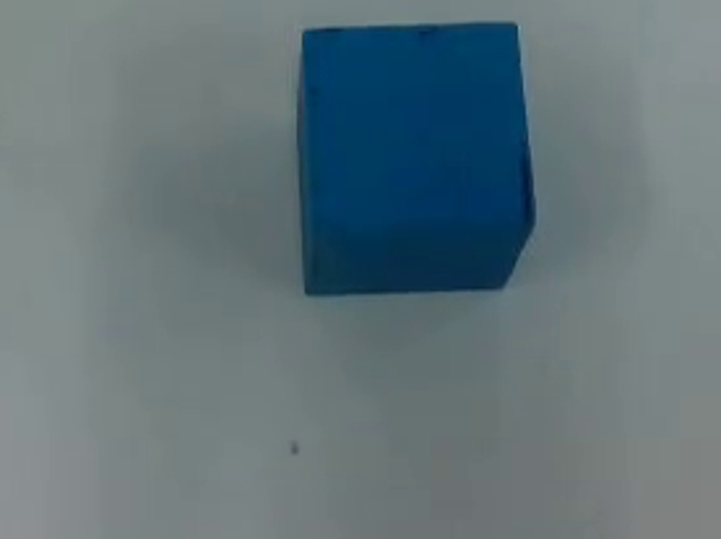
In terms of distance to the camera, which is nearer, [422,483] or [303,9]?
[422,483]

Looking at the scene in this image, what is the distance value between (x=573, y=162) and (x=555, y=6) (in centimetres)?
4.5

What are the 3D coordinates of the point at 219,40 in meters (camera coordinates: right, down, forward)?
(-0.037, -0.060, 0.414)

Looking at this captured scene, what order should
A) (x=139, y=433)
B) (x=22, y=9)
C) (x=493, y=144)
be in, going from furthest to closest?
(x=22, y=9) → (x=139, y=433) → (x=493, y=144)

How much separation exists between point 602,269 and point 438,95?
0.239 feet

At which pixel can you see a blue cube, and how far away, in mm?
[415, 160], 349 mm

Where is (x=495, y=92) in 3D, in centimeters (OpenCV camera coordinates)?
(3.0, -3.9, 35.4)

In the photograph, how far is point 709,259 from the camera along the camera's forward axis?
40.1 centimetres

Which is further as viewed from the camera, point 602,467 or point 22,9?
point 22,9

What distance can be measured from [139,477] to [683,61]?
0.582ft

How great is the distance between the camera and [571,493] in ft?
1.243

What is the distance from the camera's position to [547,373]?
0.388 m

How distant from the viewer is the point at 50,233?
0.393m

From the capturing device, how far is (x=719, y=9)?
426 mm

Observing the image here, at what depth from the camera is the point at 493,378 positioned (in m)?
0.387

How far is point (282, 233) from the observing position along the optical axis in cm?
39.7

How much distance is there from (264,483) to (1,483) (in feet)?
0.203

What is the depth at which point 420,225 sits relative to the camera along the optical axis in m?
0.345
